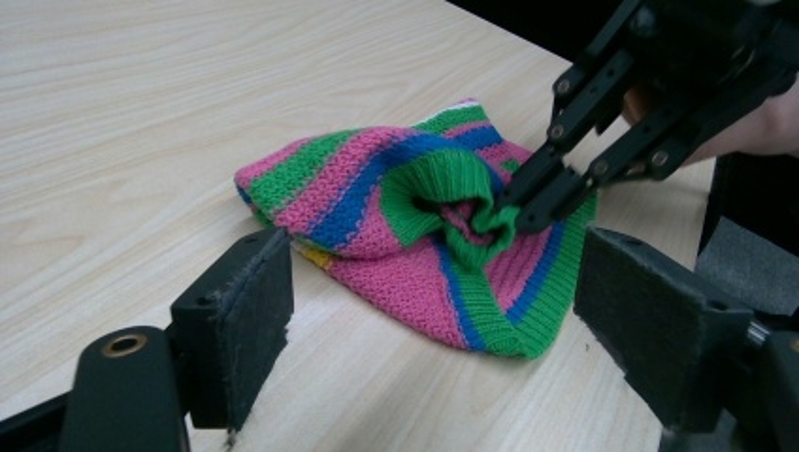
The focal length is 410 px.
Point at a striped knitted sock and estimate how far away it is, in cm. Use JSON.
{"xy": [375, 193], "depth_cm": 18.1}
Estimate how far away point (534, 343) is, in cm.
17.9
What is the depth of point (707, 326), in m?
0.06
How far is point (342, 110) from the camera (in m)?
0.28
